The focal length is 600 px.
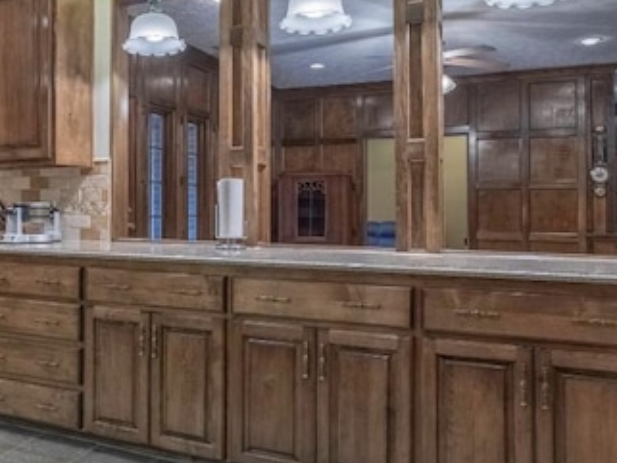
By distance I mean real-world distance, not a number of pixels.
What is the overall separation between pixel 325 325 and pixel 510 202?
4.74 m

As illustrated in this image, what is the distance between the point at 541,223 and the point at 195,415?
494 centimetres

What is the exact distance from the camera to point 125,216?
11.5 feet

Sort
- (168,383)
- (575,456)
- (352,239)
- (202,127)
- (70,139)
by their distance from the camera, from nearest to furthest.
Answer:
(575,456) < (168,383) < (70,139) < (202,127) < (352,239)

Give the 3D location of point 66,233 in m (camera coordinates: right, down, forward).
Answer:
(-1.47, 0.01, 3.45)

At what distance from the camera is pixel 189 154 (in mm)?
5359

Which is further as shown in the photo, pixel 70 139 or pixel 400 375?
pixel 70 139

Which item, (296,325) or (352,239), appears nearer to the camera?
(296,325)

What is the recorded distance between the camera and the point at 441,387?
218cm

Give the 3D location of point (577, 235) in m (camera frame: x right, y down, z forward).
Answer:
(2.56, 0.02, 6.32)

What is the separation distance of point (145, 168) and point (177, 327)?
7.91 feet

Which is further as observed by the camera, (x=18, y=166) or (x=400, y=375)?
(x=18, y=166)

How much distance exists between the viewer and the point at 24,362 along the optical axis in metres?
2.76

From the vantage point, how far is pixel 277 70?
6.21 m

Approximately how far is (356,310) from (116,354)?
3.64 feet

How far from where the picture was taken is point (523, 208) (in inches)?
257

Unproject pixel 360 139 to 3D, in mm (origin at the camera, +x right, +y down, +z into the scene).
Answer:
(555, -1062, 6962)

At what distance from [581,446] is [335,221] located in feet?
16.8

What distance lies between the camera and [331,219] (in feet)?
23.4

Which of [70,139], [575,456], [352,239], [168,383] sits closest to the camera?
[575,456]

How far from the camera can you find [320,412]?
2308 millimetres

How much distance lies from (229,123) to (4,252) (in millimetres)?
1309

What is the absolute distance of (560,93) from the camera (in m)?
6.38
